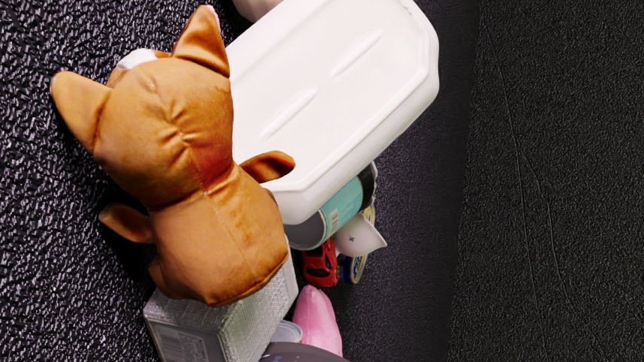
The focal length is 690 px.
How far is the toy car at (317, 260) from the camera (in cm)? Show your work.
Edges: (328, 239), (327, 287)
Real size: about 6.3 cm
Size in pixels = sqrt((328 - 327)^2 + (287 - 239)^2) = 48 px
Depth = focal length * real size / size in pixels = 690 * 6.3 / 48 = 90.6 cm
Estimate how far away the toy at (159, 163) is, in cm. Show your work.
Edges: (125, 59), (237, 301)
Real size: about 18.9 cm
Size in pixels = sqrt((237 - 125)^2 + (301 - 59)^2) = 267 px
Depth = focal length * real size / size in pixels = 690 * 18.9 / 267 = 48.8 cm
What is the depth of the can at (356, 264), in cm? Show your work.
Edges: (370, 205), (350, 284)
Real size: about 12.3 cm
Size in pixels = sqrt((370 - 350)^2 + (284 - 205)^2) = 81 px
Depth = focal length * real size / size in pixels = 690 * 12.3 / 81 = 104.8 cm
